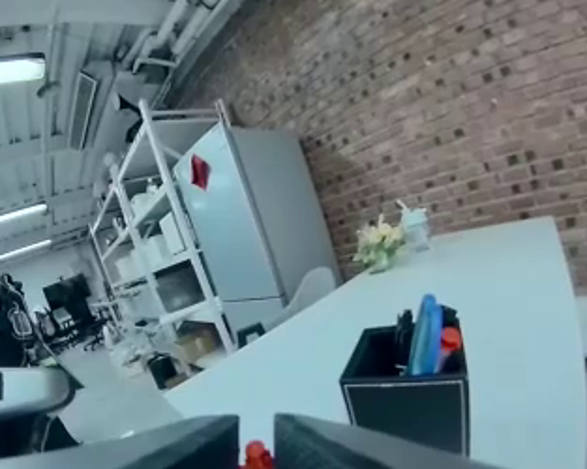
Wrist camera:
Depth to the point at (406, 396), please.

I'd say 0.17 m.

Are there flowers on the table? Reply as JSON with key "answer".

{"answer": "yes"}

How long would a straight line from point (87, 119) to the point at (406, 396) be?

Approximately 3.17 m.

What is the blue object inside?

The black box.

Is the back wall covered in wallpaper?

No, it's bare brick.

